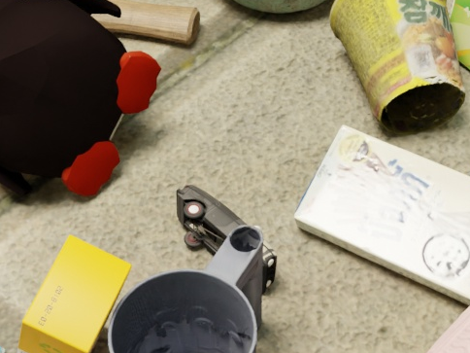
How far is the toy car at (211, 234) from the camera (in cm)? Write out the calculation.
Opposite edges: (176, 205), (276, 273)
Real size ≈ 8.6 cm
Size in pixels = √((276 - 176)² + (273 - 205)²) = 121 px
Focal length ≈ 890 px
Distance = focal length × real size / size in pixels = 890 × 8.6 / 121 = 63.3 cm
